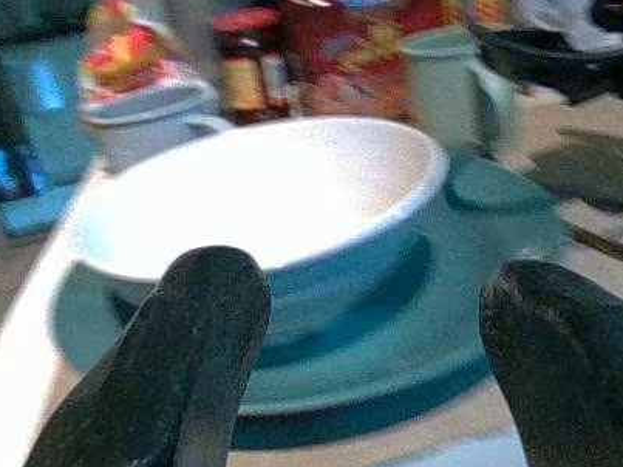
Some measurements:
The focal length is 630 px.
Please tell me the depth of the spot at pixel (364, 243) as seen from the camera.
(A) 0.355 m
(B) 0.206 m
(C) 0.612 m
(D) 0.120 m
(B)
Based on this photo, what's the distance between the spot at pixel (531, 286) and the spot at pixel (382, 463)?
(A) 0.138 m
(B) 0.288 m
(C) 0.066 m
(D) 0.601 m
(A)
checking depth order, the spot at pixel (311, 68) or the spot at pixel (248, 280) nearer the camera?
(A) the spot at pixel (311, 68)
(B) the spot at pixel (248, 280)
(B)
how far away is the spot at pixel (531, 286) from the camera in this shot
(A) 0.029 m
(B) 0.089 m
(C) 0.050 m
(B)
What's farther from the viewpoint: the spot at pixel (540, 254) or the spot at pixel (518, 268)?
(A) the spot at pixel (518, 268)
(B) the spot at pixel (540, 254)
(B)
